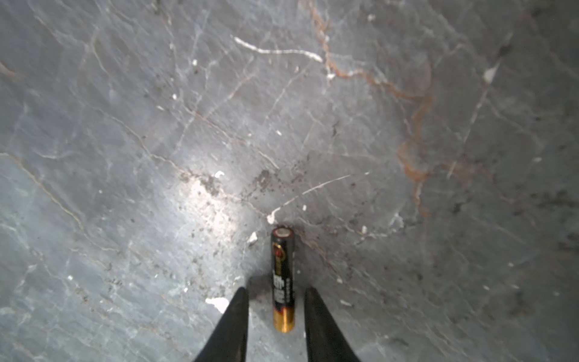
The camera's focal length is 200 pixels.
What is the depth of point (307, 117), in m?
0.079
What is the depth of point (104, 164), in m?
0.089
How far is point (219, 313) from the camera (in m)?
0.102
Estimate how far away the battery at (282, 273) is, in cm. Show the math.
Real size ≈ 4.5 cm
Opposite edges: (282, 227), (283, 332)
Size in pixels = √((283 - 282)² + (332 - 227)²) = 105 px
Distance = focal length · real size / size in pixels = 200 · 4.5 / 105 = 8.6 cm
